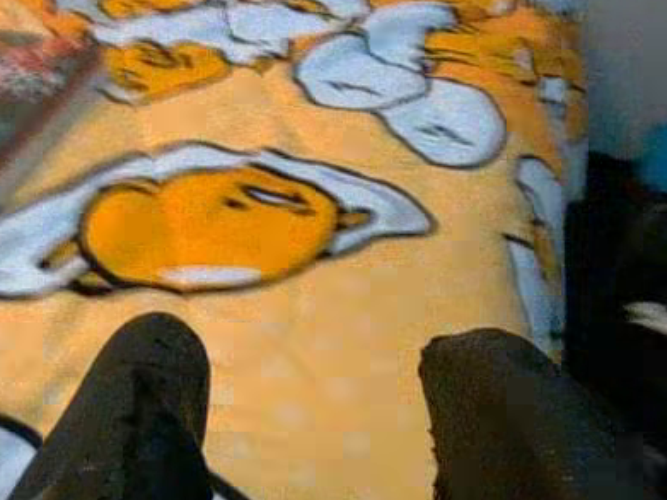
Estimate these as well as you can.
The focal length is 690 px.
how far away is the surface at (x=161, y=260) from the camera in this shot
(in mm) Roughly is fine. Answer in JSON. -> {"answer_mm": 367}
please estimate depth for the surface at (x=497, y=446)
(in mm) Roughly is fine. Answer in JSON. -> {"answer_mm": 79}
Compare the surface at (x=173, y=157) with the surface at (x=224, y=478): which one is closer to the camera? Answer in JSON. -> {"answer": "surface at (x=224, y=478)"}
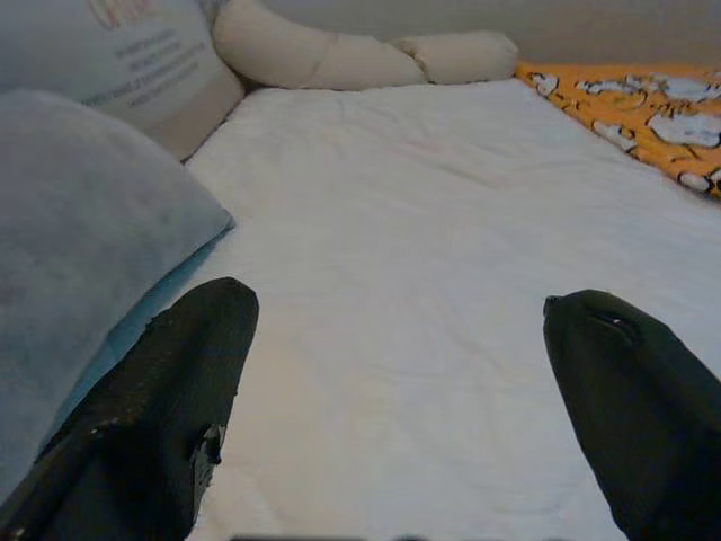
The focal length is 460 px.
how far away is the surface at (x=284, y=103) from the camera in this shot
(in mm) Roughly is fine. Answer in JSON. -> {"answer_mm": 1004}
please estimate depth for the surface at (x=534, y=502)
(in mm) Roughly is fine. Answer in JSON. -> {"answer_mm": 286}
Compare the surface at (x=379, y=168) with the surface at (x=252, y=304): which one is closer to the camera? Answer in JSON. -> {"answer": "surface at (x=252, y=304)"}
